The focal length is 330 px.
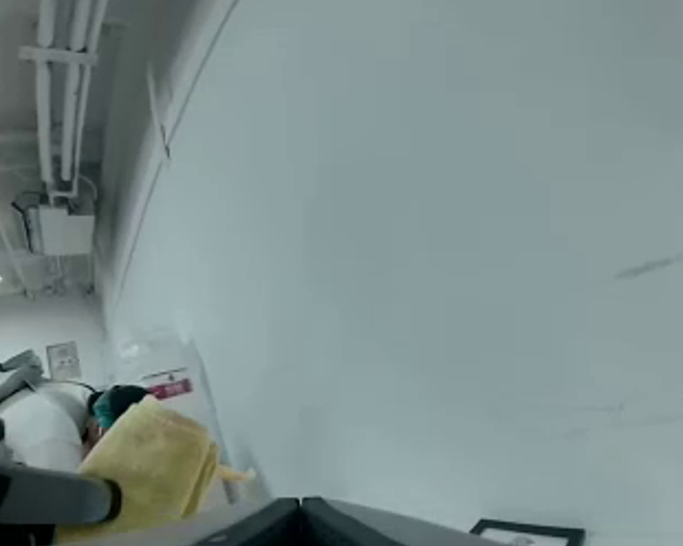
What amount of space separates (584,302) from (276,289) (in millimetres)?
639

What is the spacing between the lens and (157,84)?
161.5 centimetres

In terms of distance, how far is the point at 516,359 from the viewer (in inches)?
15.86

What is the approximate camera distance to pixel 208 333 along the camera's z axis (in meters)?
1.164

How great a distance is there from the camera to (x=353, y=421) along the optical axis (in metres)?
0.620

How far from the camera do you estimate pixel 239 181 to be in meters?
0.936

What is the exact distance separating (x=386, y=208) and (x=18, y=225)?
4103 mm

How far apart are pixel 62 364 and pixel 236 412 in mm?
4445

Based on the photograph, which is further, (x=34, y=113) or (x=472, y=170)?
(x=34, y=113)

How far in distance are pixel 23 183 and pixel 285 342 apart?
3.480 metres

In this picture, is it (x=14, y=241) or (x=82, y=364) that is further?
(x=82, y=364)

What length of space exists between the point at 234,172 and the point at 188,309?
663mm

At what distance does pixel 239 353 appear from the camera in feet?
3.210

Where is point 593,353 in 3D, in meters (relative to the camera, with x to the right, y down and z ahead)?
(0.294, 0.081, 0.336)

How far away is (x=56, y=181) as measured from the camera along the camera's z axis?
2194 mm

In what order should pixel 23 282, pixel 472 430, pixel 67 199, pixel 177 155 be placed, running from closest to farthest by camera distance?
pixel 472 430, pixel 177 155, pixel 67 199, pixel 23 282

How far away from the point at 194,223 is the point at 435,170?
1.000m

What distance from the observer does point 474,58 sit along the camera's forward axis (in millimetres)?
437

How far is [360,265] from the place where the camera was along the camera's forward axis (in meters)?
0.606

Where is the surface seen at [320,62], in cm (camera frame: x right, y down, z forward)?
(-3.5, -44.8, 66.8)

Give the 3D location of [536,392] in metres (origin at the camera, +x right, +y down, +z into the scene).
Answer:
(0.253, 0.144, 0.380)

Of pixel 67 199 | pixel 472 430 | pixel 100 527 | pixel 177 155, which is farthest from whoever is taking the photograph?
pixel 67 199

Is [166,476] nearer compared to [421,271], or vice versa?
[166,476]
